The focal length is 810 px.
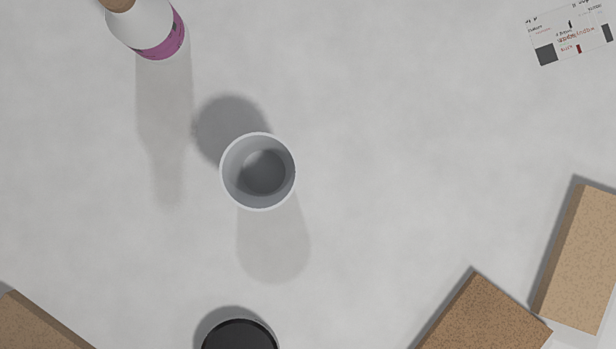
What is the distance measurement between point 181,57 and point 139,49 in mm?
115

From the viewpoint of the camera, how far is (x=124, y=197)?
2.907 feet

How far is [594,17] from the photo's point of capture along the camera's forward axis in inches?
35.02

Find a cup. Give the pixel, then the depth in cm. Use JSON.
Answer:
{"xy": [258, 171], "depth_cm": 88.3}

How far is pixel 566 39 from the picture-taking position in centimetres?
88.9

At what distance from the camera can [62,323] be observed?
2.899 ft

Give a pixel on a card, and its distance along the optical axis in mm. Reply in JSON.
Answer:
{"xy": [569, 31], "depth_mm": 889}

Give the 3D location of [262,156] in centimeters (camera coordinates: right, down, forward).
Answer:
(-5.0, -2.0, 88.3)

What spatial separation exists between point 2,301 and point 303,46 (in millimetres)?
422

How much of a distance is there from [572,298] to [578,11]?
313mm

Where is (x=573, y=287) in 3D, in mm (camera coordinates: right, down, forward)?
(283, 120, 859)

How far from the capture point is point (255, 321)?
33.77 inches

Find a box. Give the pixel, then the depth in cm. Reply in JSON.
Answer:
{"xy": [581, 262], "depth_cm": 85.9}

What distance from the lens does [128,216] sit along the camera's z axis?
2.908ft

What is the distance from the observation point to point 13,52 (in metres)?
0.89

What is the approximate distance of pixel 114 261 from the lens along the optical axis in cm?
88.6

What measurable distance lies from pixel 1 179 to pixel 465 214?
513mm
